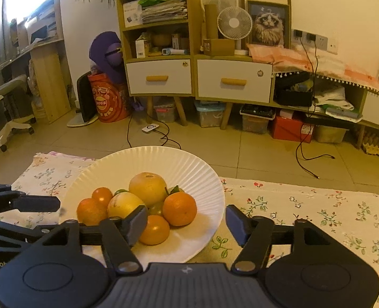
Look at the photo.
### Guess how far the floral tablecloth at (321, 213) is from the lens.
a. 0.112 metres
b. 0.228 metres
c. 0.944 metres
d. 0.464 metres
b.

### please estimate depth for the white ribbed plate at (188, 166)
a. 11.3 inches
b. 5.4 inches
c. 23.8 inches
a.

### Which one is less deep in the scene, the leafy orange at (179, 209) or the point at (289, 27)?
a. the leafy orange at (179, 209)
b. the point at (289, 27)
a.

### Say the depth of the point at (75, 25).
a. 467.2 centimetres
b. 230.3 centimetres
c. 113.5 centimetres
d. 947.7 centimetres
c.

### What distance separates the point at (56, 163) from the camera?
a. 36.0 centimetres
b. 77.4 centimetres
a.

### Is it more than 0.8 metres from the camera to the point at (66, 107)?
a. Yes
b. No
a.

